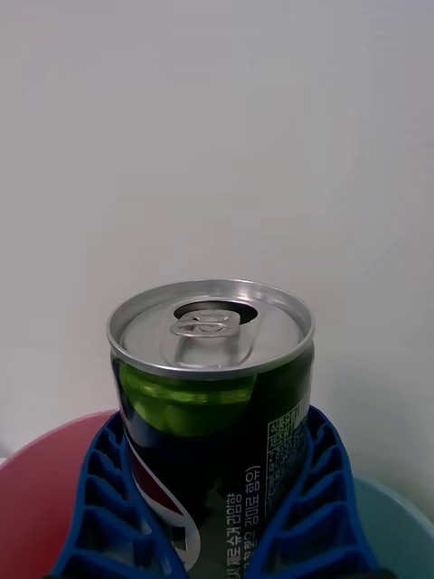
Comparing the point at (74, 389) with the point at (17, 429), the object at greater depth is the point at (17, 429).
Comparing how far the point at (20, 204) and the point at (129, 26) are from the camera, the farther is the point at (20, 204).
From where the picture was taken, the point at (48, 338) is about 388mm away.
Weighing the point at (325, 216) against the point at (17, 374) for camera distance, the nearer is the point at (325, 216).
Between the point at (129, 26) and the point at (325, 216), the distance is 150mm.
Between the point at (48, 338) and the point at (17, 429), the distance is 298mm.
